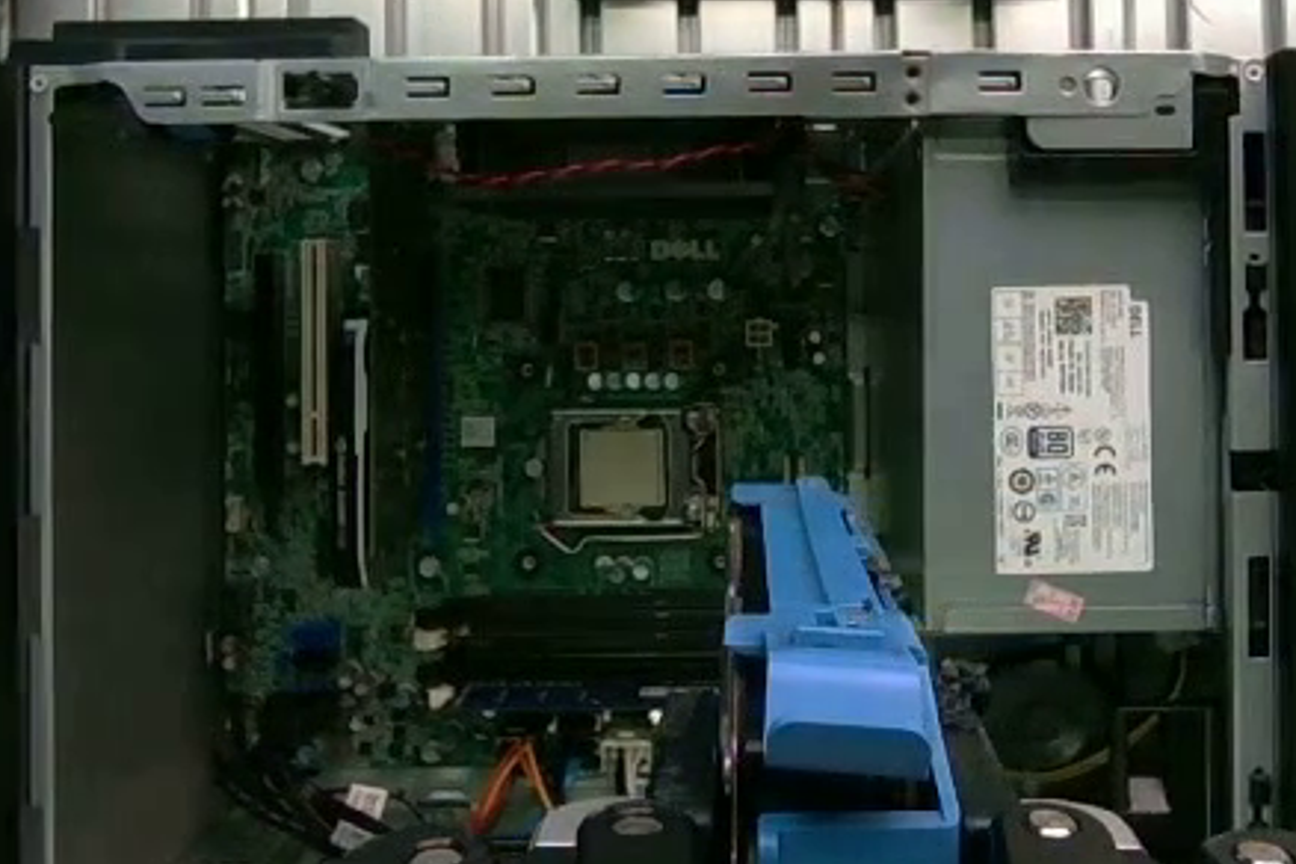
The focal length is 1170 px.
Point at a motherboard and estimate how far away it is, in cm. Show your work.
Location: (507, 383)
Edges: (225, 453), (846, 461)
Apparent size = √((846 - 225)² + (461 - 453)²) = 621 px
Real size ≈ 24.2 cm
Distance from the camera = focal length · real size / apparent size = 1170 · 24.2 / 621 = 45.6 cm
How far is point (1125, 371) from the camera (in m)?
0.32
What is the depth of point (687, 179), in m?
0.31
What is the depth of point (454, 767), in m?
0.45
